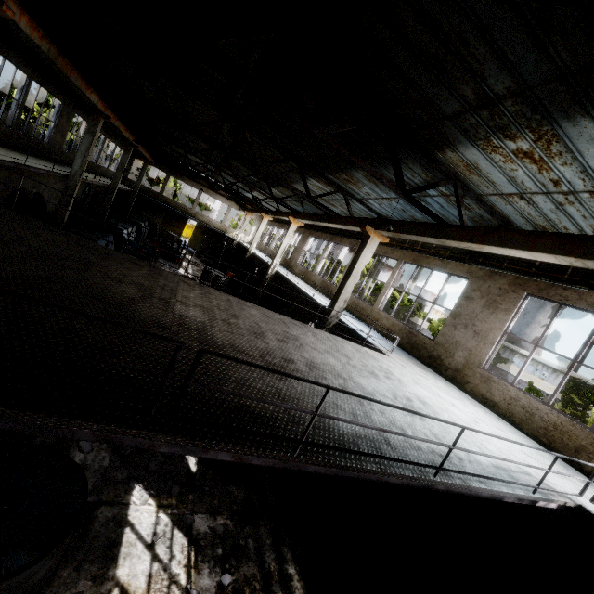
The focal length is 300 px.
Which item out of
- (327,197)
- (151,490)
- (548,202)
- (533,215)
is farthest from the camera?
(327,197)

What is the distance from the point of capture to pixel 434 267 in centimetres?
1227

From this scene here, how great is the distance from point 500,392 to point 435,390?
2378mm

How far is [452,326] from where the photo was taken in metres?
10.6

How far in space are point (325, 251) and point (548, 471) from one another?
18.5 metres

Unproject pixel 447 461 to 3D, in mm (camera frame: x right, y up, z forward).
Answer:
(1962, -2143, 3863)

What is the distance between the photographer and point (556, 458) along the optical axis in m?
4.09

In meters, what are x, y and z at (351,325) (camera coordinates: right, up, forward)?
(2.19, -1.14, 11.96)

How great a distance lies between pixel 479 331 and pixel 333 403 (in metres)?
7.94

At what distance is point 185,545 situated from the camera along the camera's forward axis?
213 inches

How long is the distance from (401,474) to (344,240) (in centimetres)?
1764

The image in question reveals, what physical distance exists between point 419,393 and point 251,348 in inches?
169

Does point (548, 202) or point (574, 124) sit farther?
point (548, 202)

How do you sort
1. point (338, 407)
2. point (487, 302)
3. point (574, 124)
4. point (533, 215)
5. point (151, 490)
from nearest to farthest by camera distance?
point (338, 407) → point (574, 124) → point (151, 490) → point (533, 215) → point (487, 302)

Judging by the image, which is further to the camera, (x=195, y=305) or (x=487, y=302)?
(x=487, y=302)

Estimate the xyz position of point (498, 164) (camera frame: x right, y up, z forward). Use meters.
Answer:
(4.76, 3.12, 7.01)

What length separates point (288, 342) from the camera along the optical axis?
555cm

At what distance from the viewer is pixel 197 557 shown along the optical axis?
17.4 ft

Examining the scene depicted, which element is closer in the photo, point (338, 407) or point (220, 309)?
point (338, 407)

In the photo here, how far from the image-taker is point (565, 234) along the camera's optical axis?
5.75 meters

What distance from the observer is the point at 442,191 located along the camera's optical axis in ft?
32.0

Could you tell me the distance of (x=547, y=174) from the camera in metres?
6.52

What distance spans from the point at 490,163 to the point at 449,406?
582 centimetres
